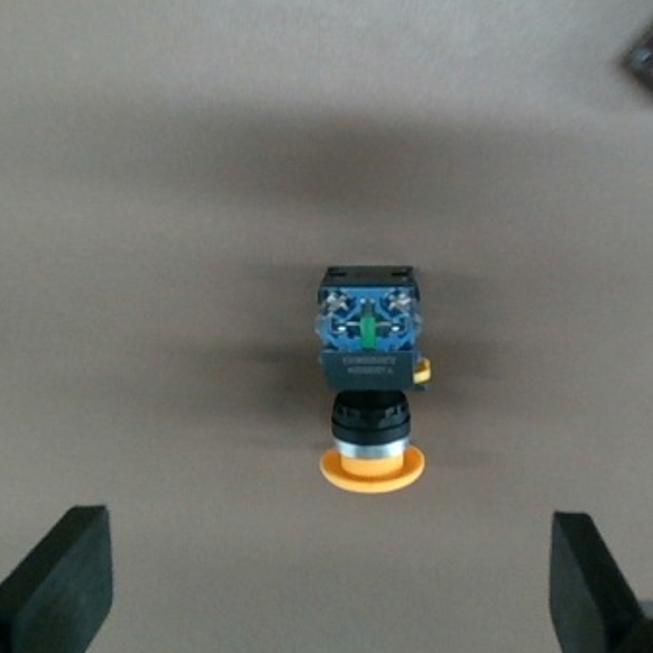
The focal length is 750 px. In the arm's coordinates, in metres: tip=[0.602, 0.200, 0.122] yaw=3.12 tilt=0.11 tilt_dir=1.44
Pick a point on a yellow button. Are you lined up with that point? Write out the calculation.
Yellow button: pixel (369, 392)
Where the gripper would land: (356, 362)
Offset right in the picture ≈ 0.004 m
Offset up in the picture ≈ -0.015 m
Picture right, in the arm's axes = (cos(yaw), sin(yaw)) = (cos(3.12), sin(3.12)) = (-1.000, 0.022)
Picture up, in the arm's axes = (-sin(yaw), cos(yaw)) = (-0.022, -1.000)
Move = offset right × picture right + offset up × picture up = 0.004 × (-1.000, 0.022) + (-0.015) × (-0.022, -1.000) = (-0.004, 0.015) m
New position = tip + move = (0.602, 0.200) + (-0.004, 0.015) = (0.598, 0.215) m
Length of the move = √((-0.004)² + 0.015²) = 0.016 m
Lined up (within 0.02 m)? 0.016 < 0.02, so yes
